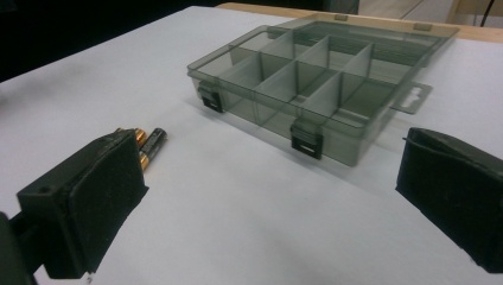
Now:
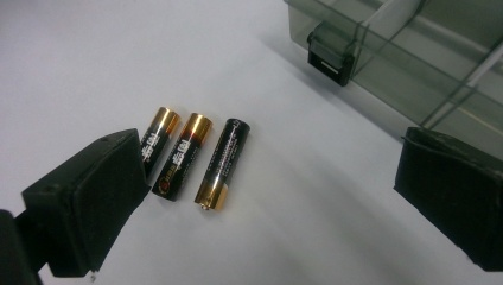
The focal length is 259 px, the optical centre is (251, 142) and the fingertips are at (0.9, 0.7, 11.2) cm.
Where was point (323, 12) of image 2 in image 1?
[203, 76]
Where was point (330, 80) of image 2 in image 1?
[215, 112]
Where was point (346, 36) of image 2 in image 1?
[211, 83]
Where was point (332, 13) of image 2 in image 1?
[207, 76]
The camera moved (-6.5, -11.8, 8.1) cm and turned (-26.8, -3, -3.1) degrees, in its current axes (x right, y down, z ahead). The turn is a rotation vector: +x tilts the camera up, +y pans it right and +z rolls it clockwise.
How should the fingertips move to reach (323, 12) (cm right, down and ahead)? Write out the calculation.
In image 1: (203, 76)
Lens distortion: small
Without the rotation = (203, 76) rotated by (26.8, 3, 3.1) degrees = (214, -86)
Disparity in x = 214 - 323 = -109 px
Pixels from centre = 214 - 251 = -37 px
Depth = (focal length * move right - pixels from centre * move ahead) / disparity = (259 * (-6.5) - (-37) * 8.1) / (-109) = (-1683.5 - (-299.7)) / (-109) = -1383.8 / (-109) = 12.7 cm
Right of the camera = (x - centre x) * depth / focal length = (323 - 251) * 12.7 / 259 = 3.5 cm
Down from the camera = (y - centre y) * depth / focal length = (12 - 142) * 12.7 / 259 = -6.4 cm
From the fingertips = (right, down, depth) - fingertips = (3.5, -6.4, 12.7) - (0.9, 0.7, 11.2) = (2.6, -7.1, 1.5) cm
Between the fingers? no
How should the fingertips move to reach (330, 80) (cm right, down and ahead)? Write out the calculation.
In image 1: (215, 112)
Lens distortion: small
Without the rotation = (215, 112) rotated by (26.8, 3, 3.1) degrees = (229, -30)
Disparity in y = -30 - 80 = -110 px
Pixels from centre = -30 - 142 = -172 px
Depth = (focal length * move down - pixels from centre * move ahead) / disparity = (259 * (-11.8) - (-172) * 8.1) / (-110) = (-3056.2 - (-1393.2)) / (-110) = -1663 / (-110) = 15.1 cm
Right of the camera = (x - centre x) * depth / focal length = (330 - 251) * 15.1 / 259 = 4.6 cm
Down from the camera = (y - centre y) * depth / focal length = (80 - 142) * 15.1 / 259 = -3.6 cm
From the fingertips = (right, down, depth) - fingertips = (4.6, -3.6, 15.1) - (0.9, 0.7, 11.2) = (3.7, -4.3, 3.9) cm
Between the fingers? no
